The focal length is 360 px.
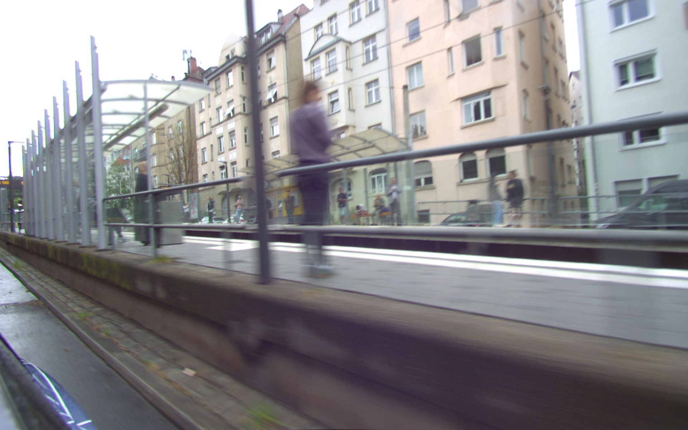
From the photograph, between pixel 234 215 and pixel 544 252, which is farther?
pixel 544 252

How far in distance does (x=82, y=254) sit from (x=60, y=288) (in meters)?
2.09

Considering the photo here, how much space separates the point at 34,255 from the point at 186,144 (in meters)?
34.6

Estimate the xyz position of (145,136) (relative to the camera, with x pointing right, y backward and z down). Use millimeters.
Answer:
(-3666, -6792, -1423)

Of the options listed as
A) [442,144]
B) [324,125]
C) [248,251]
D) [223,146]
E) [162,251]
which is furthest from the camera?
[223,146]

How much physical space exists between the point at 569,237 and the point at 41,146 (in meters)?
14.5

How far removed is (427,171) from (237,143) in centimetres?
3873

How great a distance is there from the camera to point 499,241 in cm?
970

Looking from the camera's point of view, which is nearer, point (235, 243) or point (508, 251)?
point (235, 243)

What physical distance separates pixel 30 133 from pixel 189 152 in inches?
1298

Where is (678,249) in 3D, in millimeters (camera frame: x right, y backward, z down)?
(6954, -7323, 721)

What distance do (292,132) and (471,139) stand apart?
1.80m

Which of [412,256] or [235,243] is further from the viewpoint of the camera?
[235,243]

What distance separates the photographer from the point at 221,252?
5.16 meters

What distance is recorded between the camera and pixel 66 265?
23.0 ft

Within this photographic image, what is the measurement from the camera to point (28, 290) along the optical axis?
297 inches

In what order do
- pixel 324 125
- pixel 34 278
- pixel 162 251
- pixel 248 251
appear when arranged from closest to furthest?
pixel 324 125
pixel 248 251
pixel 162 251
pixel 34 278

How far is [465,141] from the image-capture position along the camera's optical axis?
5.89 feet

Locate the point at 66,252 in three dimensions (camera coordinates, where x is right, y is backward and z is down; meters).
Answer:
(-5.34, -7.00, 0.73)

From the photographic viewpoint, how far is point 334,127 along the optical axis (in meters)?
2.97

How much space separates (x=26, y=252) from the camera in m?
11.6

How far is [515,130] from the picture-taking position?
1.64 m

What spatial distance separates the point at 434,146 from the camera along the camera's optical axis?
1861 mm
